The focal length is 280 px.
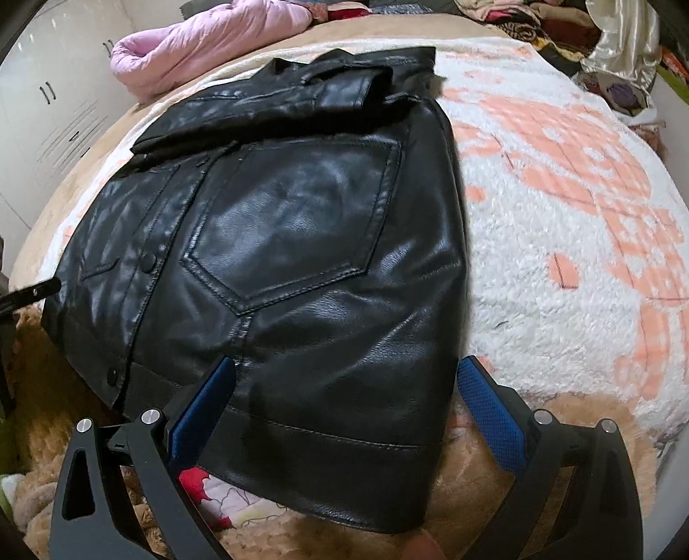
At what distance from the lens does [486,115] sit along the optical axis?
22.0 cm

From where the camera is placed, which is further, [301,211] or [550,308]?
[301,211]

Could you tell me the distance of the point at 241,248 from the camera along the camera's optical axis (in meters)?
0.171

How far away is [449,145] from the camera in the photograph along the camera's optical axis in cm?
17.5

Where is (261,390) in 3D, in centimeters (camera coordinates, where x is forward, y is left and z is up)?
(12.3, 4.1, -5.4)

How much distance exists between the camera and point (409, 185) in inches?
6.34

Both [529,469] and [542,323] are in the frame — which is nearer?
[529,469]

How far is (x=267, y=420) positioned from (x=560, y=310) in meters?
0.167

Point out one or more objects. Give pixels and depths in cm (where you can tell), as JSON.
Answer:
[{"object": "rolled pink quilt", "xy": [206, 42]}, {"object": "stitched pointed patch pocket", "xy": [300, 221], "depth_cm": 17.1}, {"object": "fluffy white blanket", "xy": [550, 221], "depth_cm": 14.6}]

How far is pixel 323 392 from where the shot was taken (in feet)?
0.377

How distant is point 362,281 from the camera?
138 mm

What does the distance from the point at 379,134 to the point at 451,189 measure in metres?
0.096

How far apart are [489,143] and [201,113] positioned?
35.6cm

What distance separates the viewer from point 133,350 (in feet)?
0.501

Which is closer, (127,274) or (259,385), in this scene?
(259,385)

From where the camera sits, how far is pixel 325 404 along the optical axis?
112mm

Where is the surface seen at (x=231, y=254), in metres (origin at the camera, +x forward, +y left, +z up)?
(0.170, 0.074, 0.017)

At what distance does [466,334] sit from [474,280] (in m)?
0.031
